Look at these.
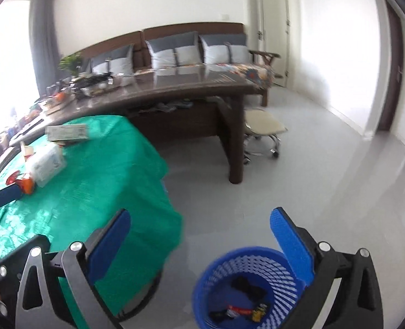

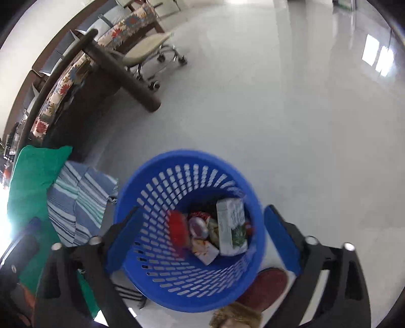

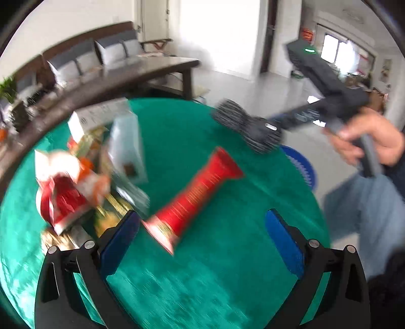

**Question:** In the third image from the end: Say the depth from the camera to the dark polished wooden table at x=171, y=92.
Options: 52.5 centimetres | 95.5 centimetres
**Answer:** 52.5 centimetres

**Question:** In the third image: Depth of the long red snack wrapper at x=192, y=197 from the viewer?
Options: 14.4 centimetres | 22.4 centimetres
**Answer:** 14.4 centimetres

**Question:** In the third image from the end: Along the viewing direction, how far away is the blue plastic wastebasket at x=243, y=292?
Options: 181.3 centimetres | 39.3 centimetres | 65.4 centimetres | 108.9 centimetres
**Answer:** 39.3 centimetres

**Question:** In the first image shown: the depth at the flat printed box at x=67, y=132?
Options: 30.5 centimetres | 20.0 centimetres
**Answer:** 30.5 centimetres

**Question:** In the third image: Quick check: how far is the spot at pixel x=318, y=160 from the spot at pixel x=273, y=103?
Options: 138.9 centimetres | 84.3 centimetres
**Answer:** 84.3 centimetres

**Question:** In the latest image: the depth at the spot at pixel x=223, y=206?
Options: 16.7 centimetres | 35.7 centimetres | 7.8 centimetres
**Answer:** 16.7 centimetres

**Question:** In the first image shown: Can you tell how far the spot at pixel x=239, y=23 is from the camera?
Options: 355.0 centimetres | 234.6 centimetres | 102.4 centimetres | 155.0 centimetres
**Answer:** 155.0 centimetres

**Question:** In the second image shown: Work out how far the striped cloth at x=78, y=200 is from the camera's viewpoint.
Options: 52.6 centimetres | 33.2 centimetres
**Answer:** 33.2 centimetres

